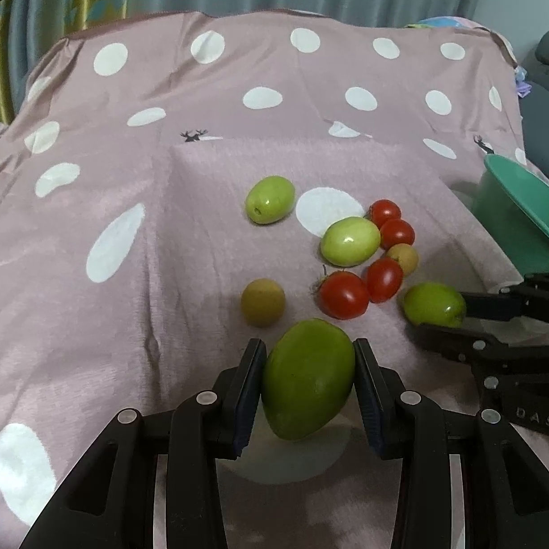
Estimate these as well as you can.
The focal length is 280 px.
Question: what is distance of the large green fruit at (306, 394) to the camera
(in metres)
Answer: Approximately 0.089 metres.

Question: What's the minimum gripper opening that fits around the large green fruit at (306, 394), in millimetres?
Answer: I'd estimate 33 millimetres.

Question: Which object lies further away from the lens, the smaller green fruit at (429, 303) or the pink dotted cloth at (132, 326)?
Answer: The smaller green fruit is further.

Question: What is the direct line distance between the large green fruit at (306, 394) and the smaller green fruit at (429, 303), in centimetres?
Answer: About 10.5 centimetres.

